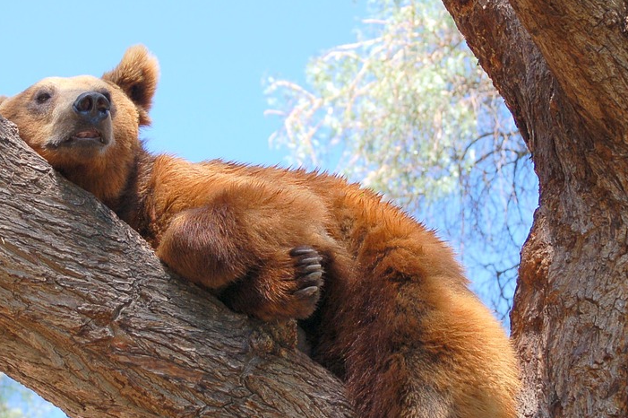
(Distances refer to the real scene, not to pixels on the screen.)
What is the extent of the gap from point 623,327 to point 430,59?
6.18m

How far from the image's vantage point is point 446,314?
3911mm

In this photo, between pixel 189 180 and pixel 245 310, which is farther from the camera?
pixel 189 180

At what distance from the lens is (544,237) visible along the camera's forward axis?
4.19 m

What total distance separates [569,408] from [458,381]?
45cm

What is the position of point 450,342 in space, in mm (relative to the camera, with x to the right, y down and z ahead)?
(528, 518, 3841)

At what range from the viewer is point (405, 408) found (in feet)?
12.2

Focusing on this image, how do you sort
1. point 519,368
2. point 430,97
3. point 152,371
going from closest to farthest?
point 152,371, point 519,368, point 430,97

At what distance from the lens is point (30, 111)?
4.56 meters

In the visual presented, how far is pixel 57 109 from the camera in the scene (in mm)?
4389

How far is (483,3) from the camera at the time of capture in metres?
4.58

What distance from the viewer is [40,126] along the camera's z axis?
445cm

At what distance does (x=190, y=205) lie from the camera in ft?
14.2

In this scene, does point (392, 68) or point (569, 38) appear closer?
point (569, 38)

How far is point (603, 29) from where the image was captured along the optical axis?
372 centimetres

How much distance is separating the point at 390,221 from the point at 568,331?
887 millimetres

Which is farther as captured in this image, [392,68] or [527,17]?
[392,68]

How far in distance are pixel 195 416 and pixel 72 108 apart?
160cm

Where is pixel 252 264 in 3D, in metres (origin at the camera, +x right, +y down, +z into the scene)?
(-0.24, 0.21, 3.72)

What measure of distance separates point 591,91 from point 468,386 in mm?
1213

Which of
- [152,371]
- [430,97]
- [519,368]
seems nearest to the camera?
[152,371]

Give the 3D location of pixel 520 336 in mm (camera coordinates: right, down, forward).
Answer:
(880, 545, 4222)

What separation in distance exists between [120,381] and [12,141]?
0.96m
